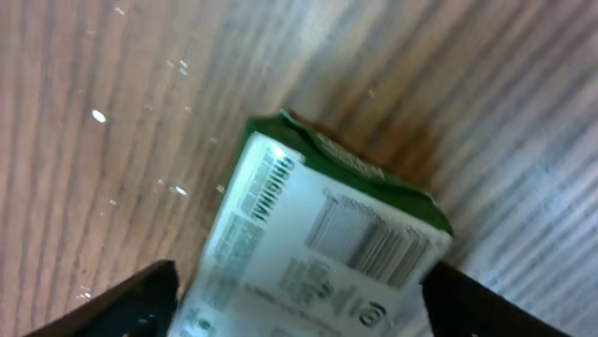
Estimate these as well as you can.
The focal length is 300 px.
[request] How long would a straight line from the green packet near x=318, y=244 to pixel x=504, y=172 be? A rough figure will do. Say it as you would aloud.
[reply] Fifty-eight millimetres
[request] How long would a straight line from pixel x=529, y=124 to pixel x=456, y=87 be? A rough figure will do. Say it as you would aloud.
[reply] Twenty-two millimetres
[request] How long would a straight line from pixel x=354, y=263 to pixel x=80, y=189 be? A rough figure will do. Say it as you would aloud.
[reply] One hundred thirteen millimetres
